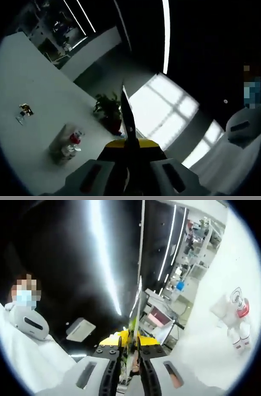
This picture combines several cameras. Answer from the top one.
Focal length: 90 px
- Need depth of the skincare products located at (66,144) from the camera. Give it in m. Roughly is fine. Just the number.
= 0.2
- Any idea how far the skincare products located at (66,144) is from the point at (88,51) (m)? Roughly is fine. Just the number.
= 2.9
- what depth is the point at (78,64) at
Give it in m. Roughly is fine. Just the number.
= 2.4
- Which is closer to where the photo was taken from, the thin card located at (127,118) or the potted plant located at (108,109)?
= thin card
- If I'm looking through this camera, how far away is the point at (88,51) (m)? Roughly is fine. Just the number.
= 2.3
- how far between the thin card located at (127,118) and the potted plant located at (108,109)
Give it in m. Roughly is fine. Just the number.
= 0.9
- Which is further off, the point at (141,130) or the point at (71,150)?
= point at (141,130)
